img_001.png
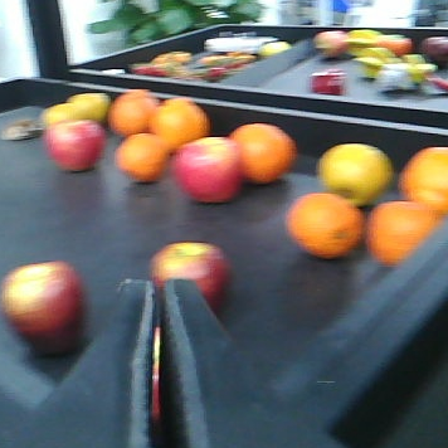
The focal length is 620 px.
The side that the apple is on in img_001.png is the left.
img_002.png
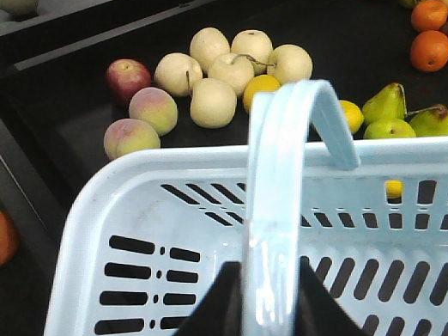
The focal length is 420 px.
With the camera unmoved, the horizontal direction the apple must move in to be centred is right.
